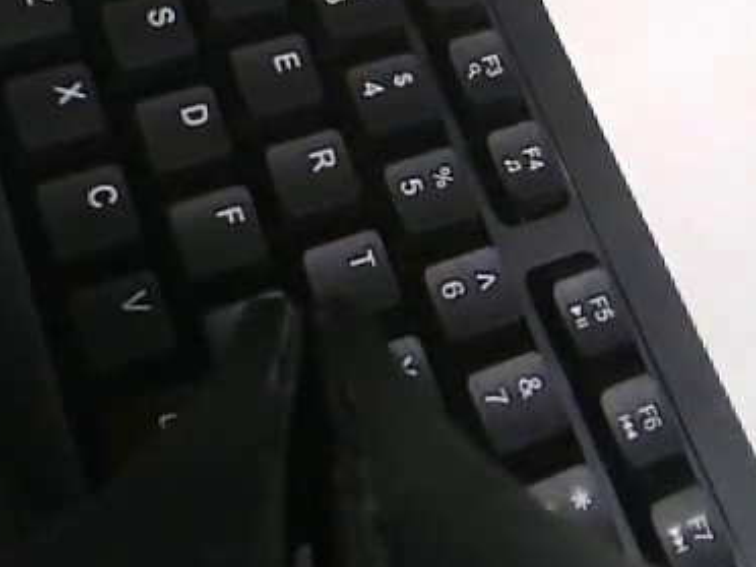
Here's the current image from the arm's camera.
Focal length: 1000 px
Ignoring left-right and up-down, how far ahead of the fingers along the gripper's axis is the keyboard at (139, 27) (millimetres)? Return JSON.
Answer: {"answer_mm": 72}
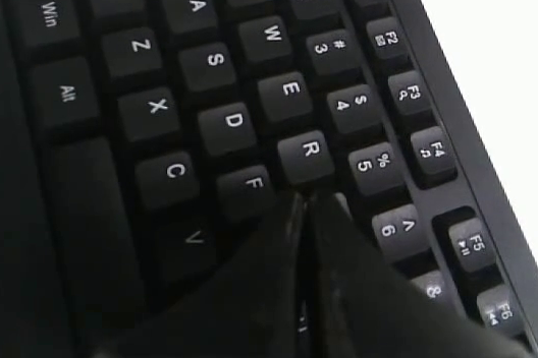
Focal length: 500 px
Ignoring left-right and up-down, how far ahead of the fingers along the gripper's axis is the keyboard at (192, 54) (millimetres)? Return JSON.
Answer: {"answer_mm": 43}
